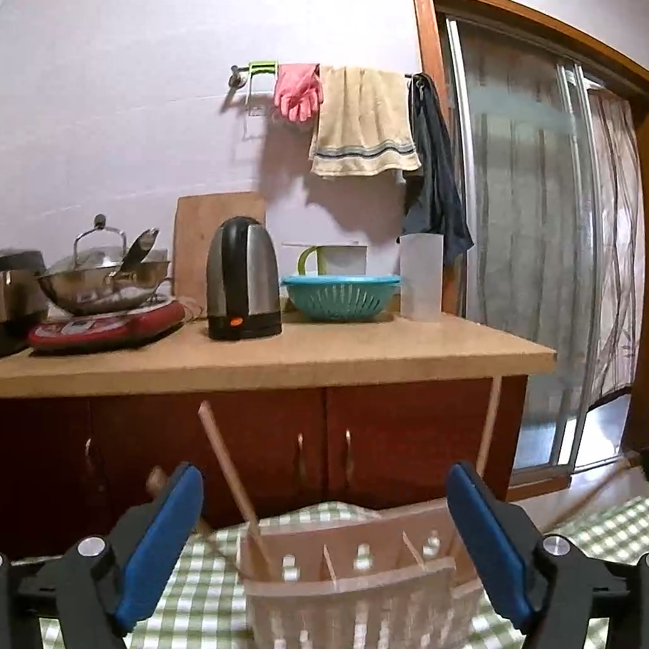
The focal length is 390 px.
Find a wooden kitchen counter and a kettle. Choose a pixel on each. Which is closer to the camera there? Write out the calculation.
Wooden kitchen counter: pixel (264, 357), depth ≈ 58.0 cm
Kettle: pixel (242, 278), depth ≈ 66.4 cm
Compare the depths: 58.0 < 66.4
Closer to the camera: wooden kitchen counter
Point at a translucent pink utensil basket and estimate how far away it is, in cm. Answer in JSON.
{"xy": [358, 616], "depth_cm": 21.3}
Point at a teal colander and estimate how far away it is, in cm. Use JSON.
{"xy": [342, 294], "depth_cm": 82.2}
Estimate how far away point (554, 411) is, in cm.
156.4
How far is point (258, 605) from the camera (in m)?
0.20
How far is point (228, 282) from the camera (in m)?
0.66
